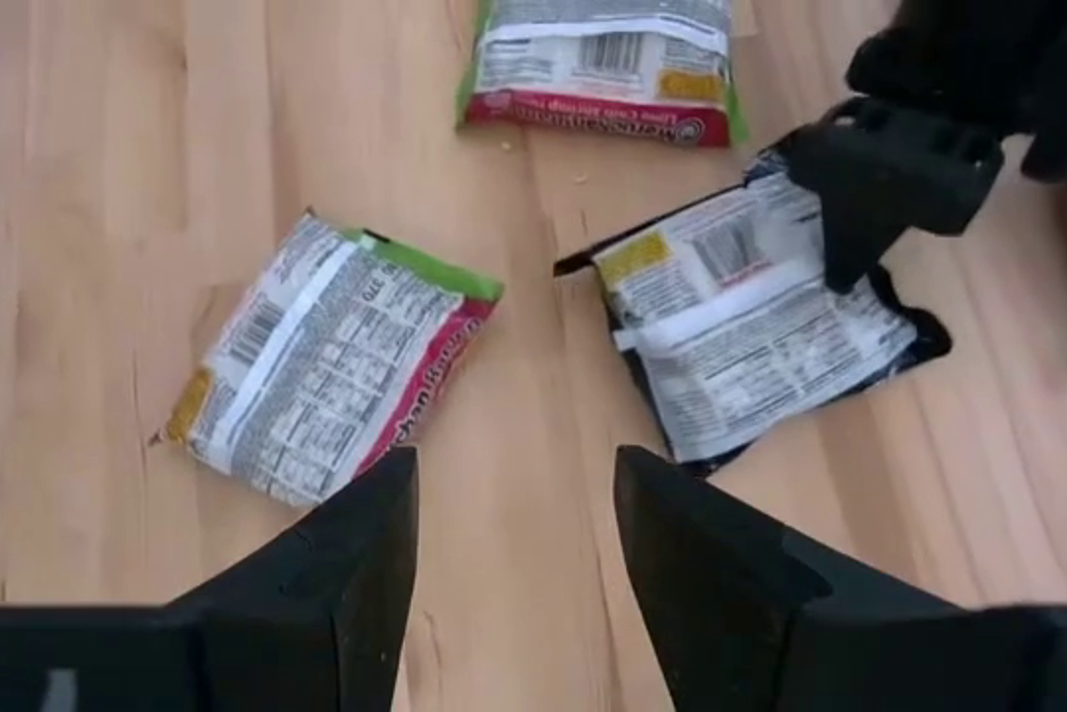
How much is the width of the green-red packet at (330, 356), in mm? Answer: It's about 97mm across.
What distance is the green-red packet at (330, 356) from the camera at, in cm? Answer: The depth is 27.7cm.
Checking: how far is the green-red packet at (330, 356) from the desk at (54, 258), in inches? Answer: Straight line: 7.0in.
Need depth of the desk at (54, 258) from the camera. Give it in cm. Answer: It's roughly 33.5cm from the lens.
